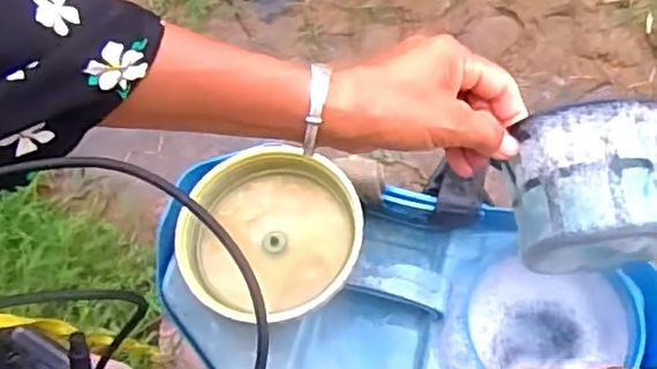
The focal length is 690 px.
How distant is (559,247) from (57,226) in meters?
1.448

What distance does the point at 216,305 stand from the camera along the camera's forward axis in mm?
492

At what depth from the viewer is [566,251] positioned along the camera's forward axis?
41.6 cm

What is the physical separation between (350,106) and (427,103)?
4.5cm

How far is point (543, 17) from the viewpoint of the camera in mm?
1900

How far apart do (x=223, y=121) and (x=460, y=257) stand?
244mm

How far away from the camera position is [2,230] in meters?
1.594

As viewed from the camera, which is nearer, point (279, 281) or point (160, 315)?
point (279, 281)

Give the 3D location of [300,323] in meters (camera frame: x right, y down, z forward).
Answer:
(-0.022, 0.108, 0.536)

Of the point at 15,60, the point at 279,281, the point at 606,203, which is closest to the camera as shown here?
the point at 15,60

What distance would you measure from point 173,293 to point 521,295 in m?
0.276

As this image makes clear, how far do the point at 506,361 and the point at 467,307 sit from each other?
0.060m

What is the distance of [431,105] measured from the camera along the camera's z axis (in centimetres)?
40.0

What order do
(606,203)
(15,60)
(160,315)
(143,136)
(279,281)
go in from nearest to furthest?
1. (15,60)
2. (606,203)
3. (279,281)
4. (160,315)
5. (143,136)

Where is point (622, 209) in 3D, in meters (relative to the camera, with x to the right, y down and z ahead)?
(0.165, 0.014, 0.388)

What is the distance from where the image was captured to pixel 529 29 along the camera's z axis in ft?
6.354

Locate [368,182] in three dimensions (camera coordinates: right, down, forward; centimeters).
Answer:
(3.2, -0.1, 56.1)

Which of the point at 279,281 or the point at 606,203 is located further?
the point at 279,281

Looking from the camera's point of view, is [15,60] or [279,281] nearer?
[15,60]

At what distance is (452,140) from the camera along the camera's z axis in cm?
40.5

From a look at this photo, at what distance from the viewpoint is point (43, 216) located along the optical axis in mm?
1641

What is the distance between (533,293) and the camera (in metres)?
0.549

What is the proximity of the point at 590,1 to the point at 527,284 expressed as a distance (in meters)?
1.562
